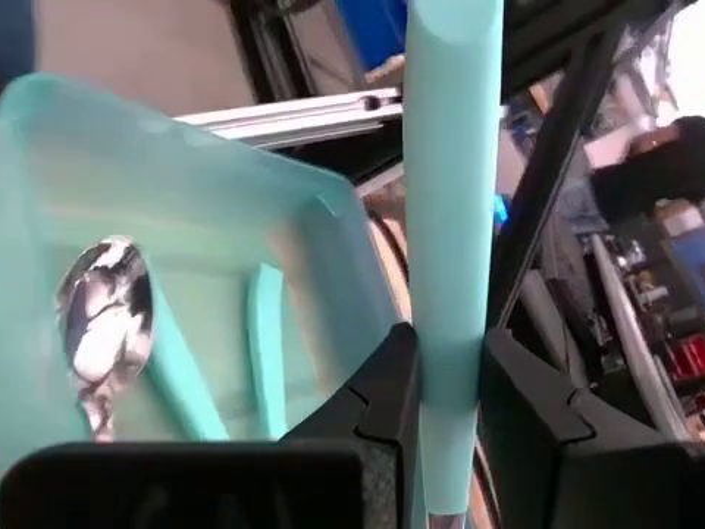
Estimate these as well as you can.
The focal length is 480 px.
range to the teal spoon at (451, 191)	78 mm
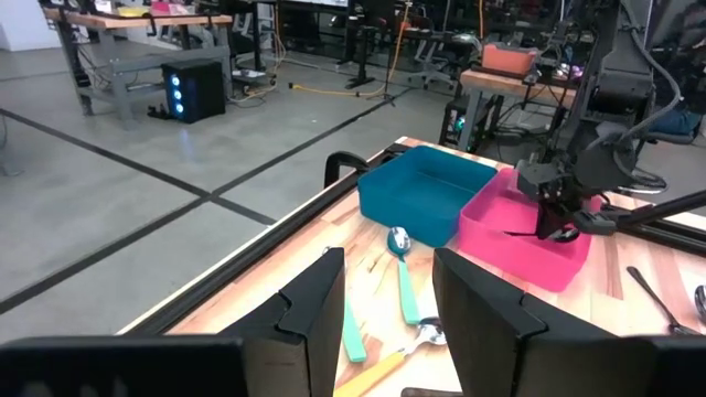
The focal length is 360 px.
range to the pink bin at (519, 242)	494 mm
